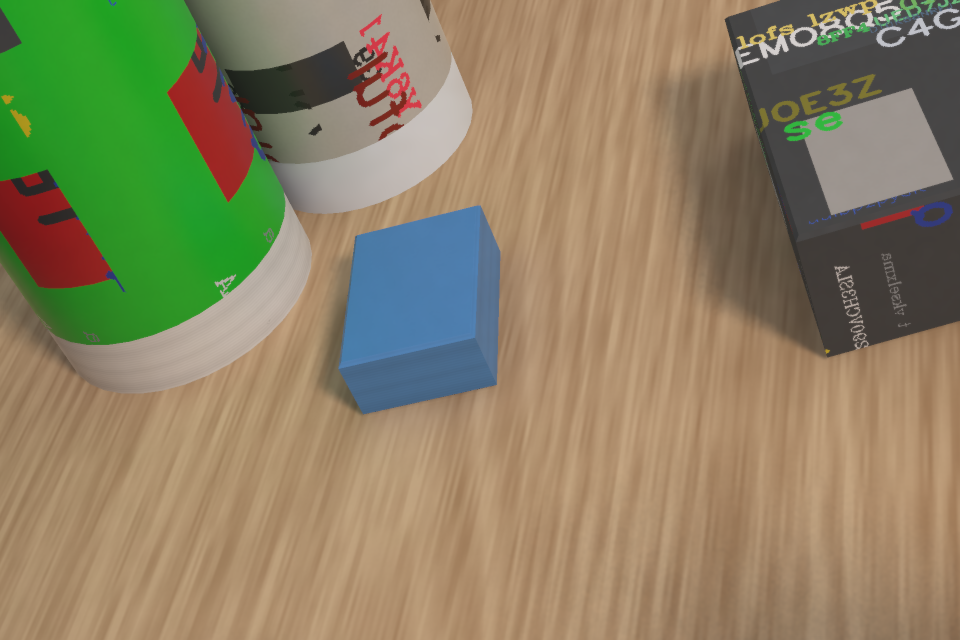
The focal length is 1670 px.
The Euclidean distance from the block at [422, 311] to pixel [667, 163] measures 6.8 centimeters.
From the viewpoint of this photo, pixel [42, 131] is 30.8 centimeters away.
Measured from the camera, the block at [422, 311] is 31.9 centimeters away.
